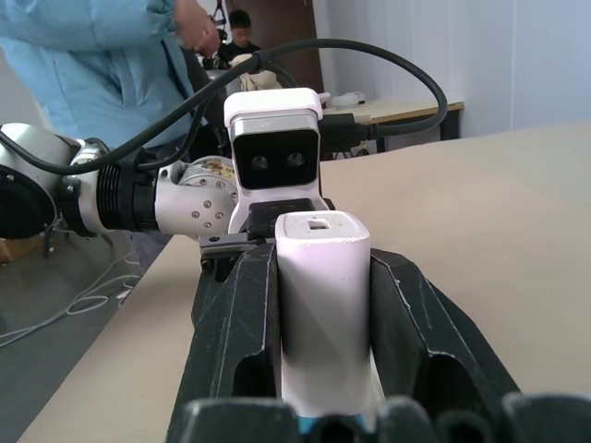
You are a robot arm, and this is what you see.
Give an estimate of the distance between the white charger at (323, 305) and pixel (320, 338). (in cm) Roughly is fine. ~1 cm.
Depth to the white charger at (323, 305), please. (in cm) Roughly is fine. ~8 cm.
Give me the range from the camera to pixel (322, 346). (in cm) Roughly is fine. ~9 cm.
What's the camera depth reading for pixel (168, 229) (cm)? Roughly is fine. ~28 cm.
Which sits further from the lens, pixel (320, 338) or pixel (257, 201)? Pixel (257, 201).
